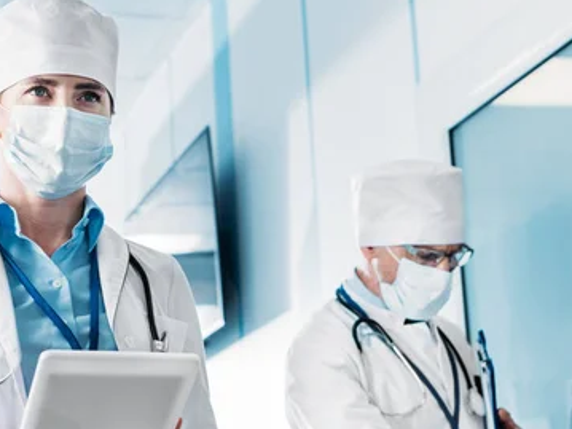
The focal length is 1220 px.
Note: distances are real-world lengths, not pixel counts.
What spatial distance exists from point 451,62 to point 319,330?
85cm

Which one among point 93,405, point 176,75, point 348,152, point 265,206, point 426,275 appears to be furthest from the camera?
point 176,75

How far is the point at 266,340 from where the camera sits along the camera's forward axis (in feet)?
13.0

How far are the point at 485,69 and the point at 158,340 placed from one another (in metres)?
1.37

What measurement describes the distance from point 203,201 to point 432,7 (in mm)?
1597

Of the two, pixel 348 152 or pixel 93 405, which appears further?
pixel 348 152

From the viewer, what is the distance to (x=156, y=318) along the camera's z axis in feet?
5.21

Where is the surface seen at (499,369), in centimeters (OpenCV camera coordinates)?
(46, 33, 265)

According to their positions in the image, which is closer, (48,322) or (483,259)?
(48,322)

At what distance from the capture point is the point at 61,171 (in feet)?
5.22

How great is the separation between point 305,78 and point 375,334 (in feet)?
5.42

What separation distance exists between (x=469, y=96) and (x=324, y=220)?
35.2 inches

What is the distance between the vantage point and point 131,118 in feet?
19.3

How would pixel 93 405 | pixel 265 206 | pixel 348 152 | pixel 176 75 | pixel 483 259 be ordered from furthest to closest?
pixel 176 75, pixel 265 206, pixel 348 152, pixel 483 259, pixel 93 405

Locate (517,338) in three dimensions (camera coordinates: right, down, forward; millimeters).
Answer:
(484, 261, 2575)

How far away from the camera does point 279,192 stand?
3.94m

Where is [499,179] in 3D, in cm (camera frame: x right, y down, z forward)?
(46, -8, 267)

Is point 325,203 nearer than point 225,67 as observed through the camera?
Yes

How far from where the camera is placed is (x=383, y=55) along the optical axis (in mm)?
3230

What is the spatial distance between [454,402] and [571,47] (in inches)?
29.3

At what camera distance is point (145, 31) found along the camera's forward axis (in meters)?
4.88

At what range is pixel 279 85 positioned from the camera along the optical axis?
4.00m

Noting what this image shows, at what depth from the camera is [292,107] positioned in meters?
3.87
